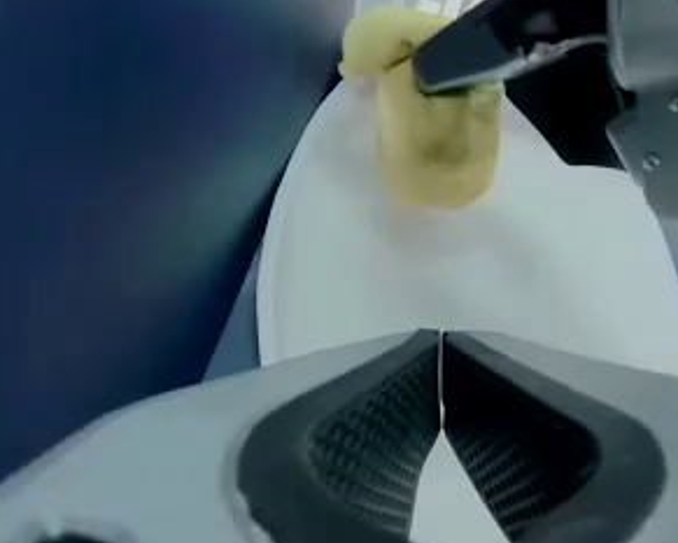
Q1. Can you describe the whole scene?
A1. A gripper with dark ridged fingers reaches in from the bottom edge over a smooth, white, rounded surface. Near the top, another dark and grey mechanical tool meets a soft-looking yellow item. The left side is filled by a dark blue area.

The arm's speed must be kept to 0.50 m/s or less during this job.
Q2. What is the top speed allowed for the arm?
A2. The top speed allowed is 0.50 m/s.

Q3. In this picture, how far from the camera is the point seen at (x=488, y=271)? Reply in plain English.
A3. Roughly 20.7 cm from the viewpoint.

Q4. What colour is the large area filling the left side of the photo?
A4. It is dark blue.

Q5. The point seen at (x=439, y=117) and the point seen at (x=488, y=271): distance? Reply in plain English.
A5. Looks like 10.2 cm.

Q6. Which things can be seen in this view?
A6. A gripper with two dark ridged fingers, a soft-looking yellow item, a smooth white rounded surface, part of another mechanical tool and a dark blue area are in view.

